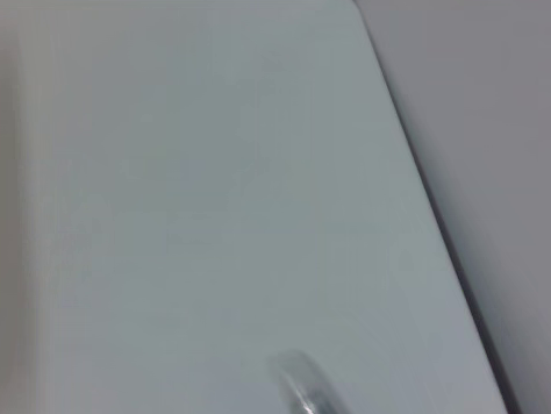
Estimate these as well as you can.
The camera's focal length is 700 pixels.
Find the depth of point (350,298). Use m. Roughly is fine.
Its depth is about 0.30 metres.
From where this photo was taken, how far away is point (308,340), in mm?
It's 290 millimetres away.
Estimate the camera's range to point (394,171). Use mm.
It's about 347 millimetres away.
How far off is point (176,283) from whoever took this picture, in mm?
Somewhere near 296 millimetres.
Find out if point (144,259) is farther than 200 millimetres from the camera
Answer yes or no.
Yes
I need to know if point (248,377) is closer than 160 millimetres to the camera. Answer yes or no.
No
